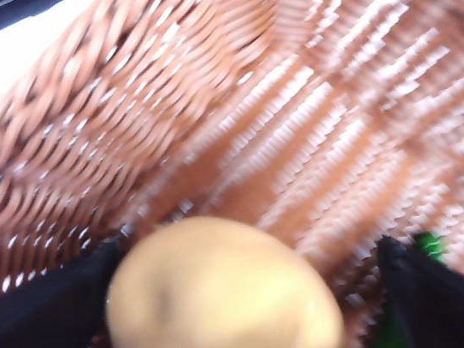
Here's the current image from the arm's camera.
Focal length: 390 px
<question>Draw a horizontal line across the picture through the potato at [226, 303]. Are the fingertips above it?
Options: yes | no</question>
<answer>yes</answer>
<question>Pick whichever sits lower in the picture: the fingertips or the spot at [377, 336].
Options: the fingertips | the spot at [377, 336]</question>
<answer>the spot at [377, 336]</answer>
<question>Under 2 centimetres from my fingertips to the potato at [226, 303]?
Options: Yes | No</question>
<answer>No</answer>
